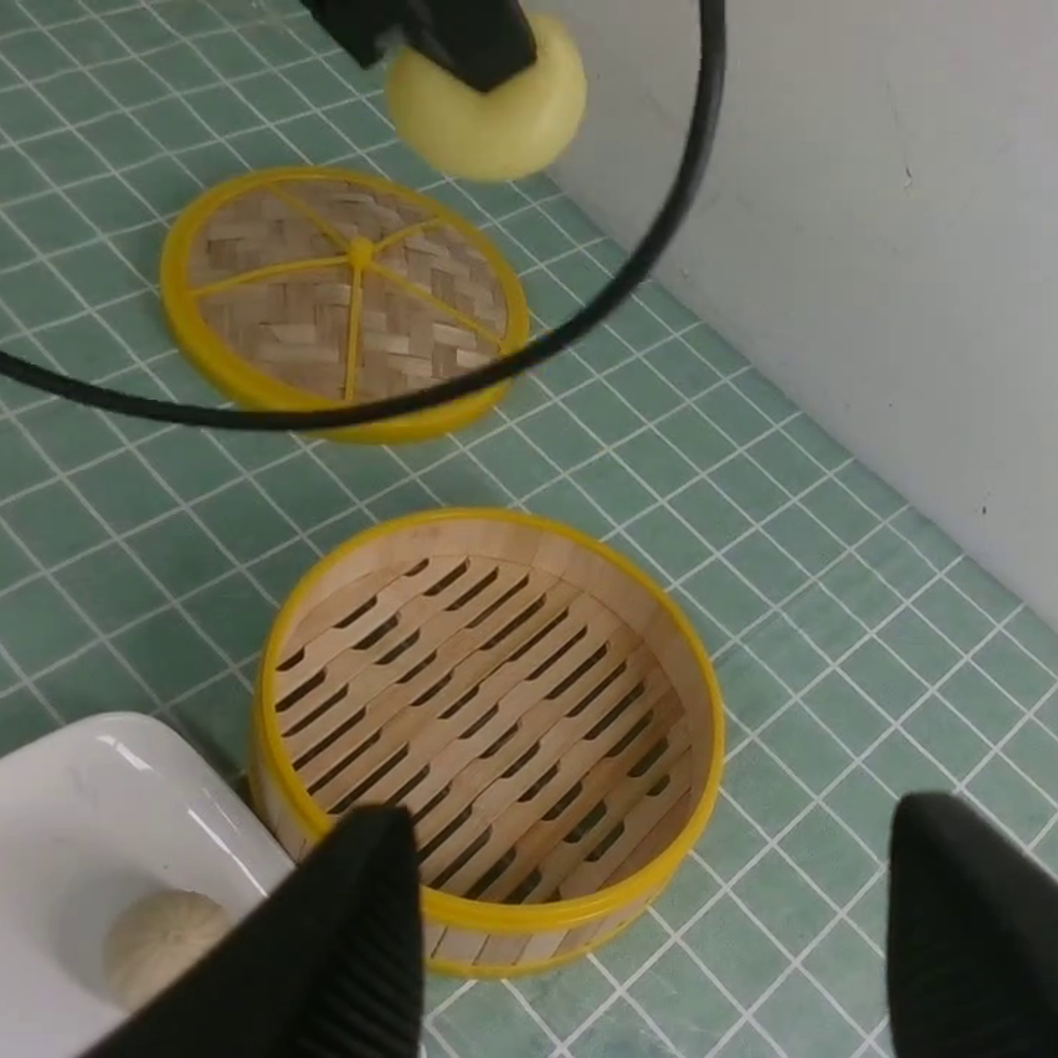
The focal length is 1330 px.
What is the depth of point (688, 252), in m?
0.945
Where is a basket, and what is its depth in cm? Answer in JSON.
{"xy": [490, 695], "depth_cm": 66.9}
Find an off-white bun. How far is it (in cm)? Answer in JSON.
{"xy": [177, 923], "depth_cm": 54.4}
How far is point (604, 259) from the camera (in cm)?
97.6
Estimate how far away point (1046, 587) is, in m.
0.853
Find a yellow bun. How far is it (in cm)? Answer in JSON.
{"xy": [490, 137], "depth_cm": 40.0}
